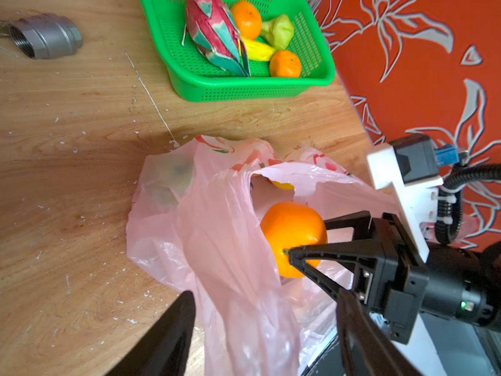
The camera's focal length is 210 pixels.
Still short of the dragon fruit after the jaws advance 50 centimeters straight ahead? Yes or no?
=> no
Please estimate how far the orange at 291,225 lies ahead of the gripper tips along its pointing axis. Give it in cm.
=> about 11.5 centimeters
According to the camera on the gripper, do we move up or down to point at the dragon fruit?
=> up
